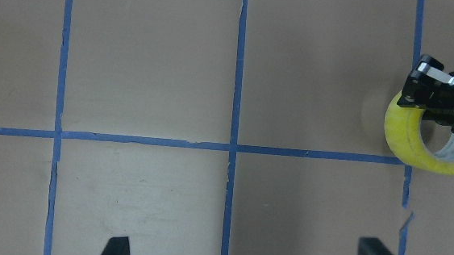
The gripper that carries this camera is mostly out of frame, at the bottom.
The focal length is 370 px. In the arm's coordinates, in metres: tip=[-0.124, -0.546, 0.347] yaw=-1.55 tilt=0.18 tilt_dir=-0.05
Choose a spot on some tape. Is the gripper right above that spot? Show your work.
Tape: pixel (401, 124)
Going straight down, the gripper lands at: (220, 170)
Offset right in the image ≈ 0.214 m
Offset up in the image ≈ 0.056 m
Image right, in the arm's axes = (cos(yaw), sin(yaw)) = (cos(-1.55), sin(-1.55)) = (0.021, -1.000)
Image up, in the arm's axes = (-sin(yaw), cos(yaw)) = (1.000, 0.021)
Move = offset right × image right + offset up × image up = 0.214 × (0.021, -1.000) + 0.056 × (1.000, 0.021) = (0.060, -0.213) m
New position = tip + move = (-0.124, -0.546) + (0.060, -0.213) = (-0.064, -0.759) m
Distance to move = √(0.060² + (-0.213)²) = 0.221 m
Lined up (within 0.02 m)? 0.221 ≥ 0.02, so no
